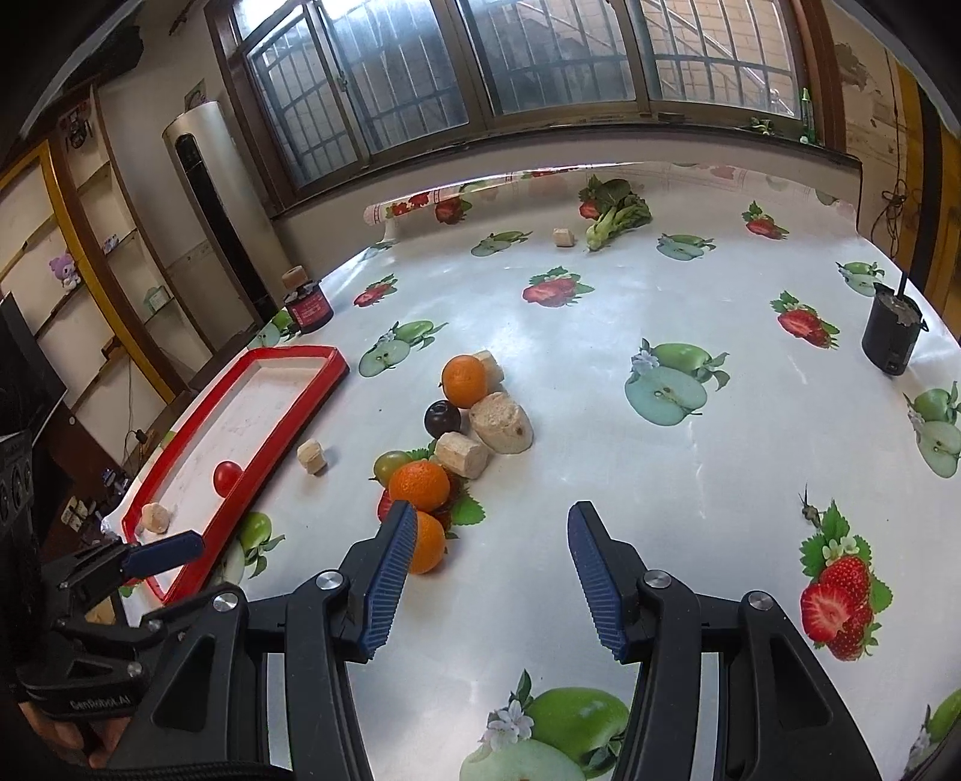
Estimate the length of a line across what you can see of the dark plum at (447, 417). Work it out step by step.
True size: about 2.6 cm
Endpoints: (424, 423), (461, 414)
Size in the image = sqrt((461 - 424)^2 + (423 - 414)^2) = 38 px
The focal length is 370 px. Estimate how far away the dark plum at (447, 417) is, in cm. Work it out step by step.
Distance = focal length * true size / size in the image = 370 * 2.6 / 38 = 25.3 cm
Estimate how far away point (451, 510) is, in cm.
22.2
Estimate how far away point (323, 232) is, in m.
1.705
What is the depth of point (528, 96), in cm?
101.8
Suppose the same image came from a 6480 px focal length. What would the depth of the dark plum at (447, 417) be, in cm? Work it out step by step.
Distance = focal length * true size / size in the image = 6480 * 2.6 / 38 = 443.4 cm
